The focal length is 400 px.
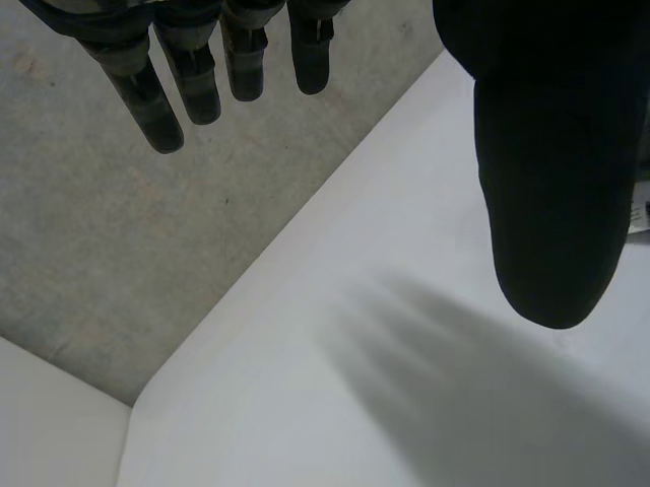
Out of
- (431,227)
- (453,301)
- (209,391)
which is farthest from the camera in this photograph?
(209,391)

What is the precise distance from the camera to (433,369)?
298 mm

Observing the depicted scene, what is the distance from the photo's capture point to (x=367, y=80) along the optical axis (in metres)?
0.677

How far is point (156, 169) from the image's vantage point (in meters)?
0.596

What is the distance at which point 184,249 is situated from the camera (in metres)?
0.632

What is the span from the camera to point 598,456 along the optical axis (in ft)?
0.640

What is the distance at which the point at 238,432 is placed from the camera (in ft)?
1.401

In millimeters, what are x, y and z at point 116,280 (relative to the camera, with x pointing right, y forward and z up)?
(-322, 609, -52)

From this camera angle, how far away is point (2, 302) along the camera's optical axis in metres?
0.566

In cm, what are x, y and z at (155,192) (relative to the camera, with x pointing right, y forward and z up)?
(-25.7, 60.2, 8.3)

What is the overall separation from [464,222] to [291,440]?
0.850 ft

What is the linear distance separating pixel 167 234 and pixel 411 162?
0.384 m

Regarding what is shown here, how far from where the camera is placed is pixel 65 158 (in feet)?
1.819

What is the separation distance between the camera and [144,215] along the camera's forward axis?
60.3cm

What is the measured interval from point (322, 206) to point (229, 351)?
257 mm

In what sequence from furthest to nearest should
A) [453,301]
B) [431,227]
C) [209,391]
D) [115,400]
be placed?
[115,400]
[209,391]
[431,227]
[453,301]

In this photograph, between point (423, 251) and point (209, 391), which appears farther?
point (209, 391)

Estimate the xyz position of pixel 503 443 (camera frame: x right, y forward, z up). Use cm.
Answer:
(10.2, 22.9, -11.4)

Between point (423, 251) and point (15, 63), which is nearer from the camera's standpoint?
point (423, 251)

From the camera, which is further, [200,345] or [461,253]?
[200,345]

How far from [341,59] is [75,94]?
39.9cm

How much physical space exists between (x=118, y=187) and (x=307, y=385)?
410mm

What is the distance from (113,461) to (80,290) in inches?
9.70
